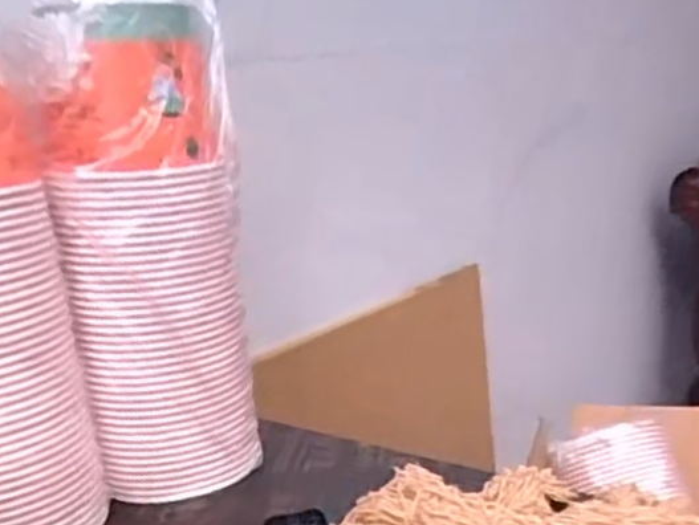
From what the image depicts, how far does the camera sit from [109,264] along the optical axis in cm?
75.6

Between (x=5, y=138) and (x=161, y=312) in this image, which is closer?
(x=5, y=138)

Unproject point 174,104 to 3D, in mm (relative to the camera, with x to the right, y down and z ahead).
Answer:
(-147, -131, 762)

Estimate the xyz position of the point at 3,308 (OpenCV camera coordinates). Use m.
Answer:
(-0.283, 0.039, 0.726)

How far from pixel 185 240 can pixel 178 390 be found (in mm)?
138

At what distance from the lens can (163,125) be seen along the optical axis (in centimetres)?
75.7

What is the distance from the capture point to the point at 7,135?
2.288 ft

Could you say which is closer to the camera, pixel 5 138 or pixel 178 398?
pixel 5 138

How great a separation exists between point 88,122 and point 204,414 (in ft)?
0.911

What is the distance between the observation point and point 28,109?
73.4cm

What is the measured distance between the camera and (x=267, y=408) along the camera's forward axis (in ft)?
5.511

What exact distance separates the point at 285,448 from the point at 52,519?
0.240m

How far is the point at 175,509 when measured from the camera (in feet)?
2.626

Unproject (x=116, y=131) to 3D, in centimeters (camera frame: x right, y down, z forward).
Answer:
(-19.0, -10.5, 73.8)

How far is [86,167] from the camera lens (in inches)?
28.93

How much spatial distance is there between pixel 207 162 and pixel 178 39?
10.4 centimetres

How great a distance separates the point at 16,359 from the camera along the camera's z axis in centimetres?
74.0

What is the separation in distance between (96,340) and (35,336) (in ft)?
0.164

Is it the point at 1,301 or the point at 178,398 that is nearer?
the point at 1,301

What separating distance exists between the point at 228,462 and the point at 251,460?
0.093ft

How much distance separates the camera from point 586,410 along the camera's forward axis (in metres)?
1.318
